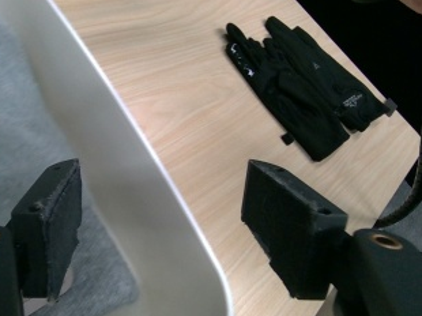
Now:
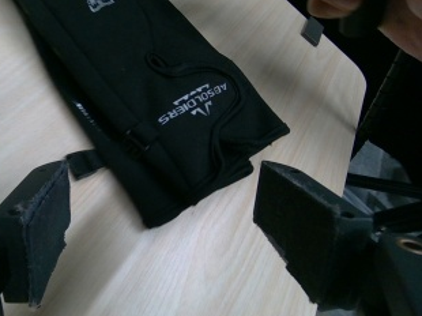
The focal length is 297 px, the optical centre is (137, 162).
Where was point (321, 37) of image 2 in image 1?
[394, 111]
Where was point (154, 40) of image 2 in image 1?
[300, 95]
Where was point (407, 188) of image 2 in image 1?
out of view
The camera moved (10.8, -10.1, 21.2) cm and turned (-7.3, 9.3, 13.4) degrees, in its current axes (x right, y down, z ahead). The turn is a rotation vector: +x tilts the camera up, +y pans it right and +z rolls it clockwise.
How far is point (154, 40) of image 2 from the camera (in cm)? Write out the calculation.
In image 1: (300, 95)
Lens distortion: small
Without the rotation = (300, 95) rotated by (7.3, -9.3, -13.4) degrees = (225, 30)
Shift in x = 225 - 154 = 71 px
Pixels from centre = 225 - 137 = 88 px
Depth = (focal length × move right - pixels from centre × move ahead) / shift = (297 × 10.8 - 88 × 21.2) / 71 = (3207.6 - 1865.6) / 71 = 1342 / 71 = 18.9 cm
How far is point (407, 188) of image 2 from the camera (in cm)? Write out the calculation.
In image 1: out of view, so can't triangulate
Depth ≈ 116.2 cm
